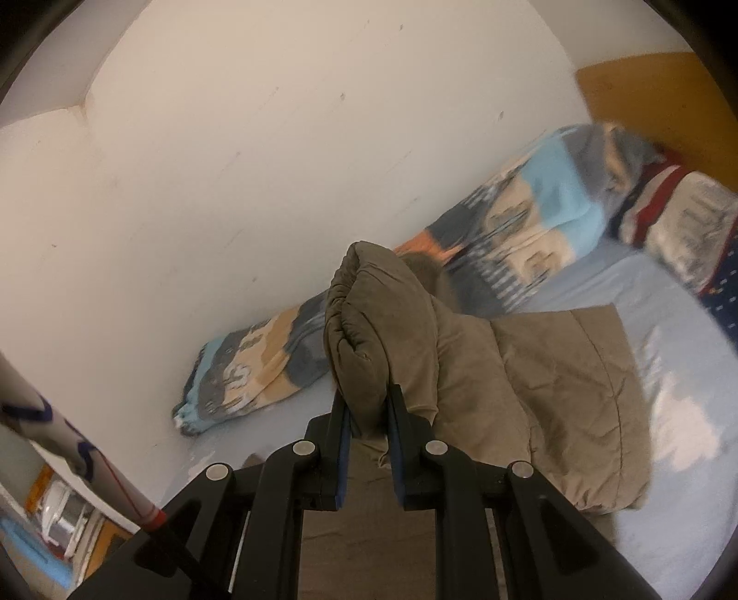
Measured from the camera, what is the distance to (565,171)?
423 millimetres

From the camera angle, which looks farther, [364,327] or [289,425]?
[289,425]

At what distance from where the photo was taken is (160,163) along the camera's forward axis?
81.7 centimetres

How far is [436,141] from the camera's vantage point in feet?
2.637

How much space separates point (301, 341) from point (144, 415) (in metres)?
0.726

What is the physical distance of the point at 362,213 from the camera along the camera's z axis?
3.188ft

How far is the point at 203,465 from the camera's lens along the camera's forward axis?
726 mm

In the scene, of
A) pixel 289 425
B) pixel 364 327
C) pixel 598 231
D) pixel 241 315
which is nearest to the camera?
pixel 364 327

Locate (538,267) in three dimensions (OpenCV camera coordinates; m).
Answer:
(0.351, -0.102, 0.484)

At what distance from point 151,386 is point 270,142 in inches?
40.40

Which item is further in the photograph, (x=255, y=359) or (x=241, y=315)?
(x=241, y=315)

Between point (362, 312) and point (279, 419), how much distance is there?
688 mm

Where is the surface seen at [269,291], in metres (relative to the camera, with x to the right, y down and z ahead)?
(-0.411, -0.113, 1.176)

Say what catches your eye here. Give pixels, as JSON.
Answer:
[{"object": "wooden headboard", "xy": [646, 101]}]

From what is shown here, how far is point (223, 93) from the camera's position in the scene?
2.347 feet

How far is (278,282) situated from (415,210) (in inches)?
24.59

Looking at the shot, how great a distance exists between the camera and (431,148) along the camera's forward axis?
2.697ft

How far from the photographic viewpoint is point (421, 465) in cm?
7.4
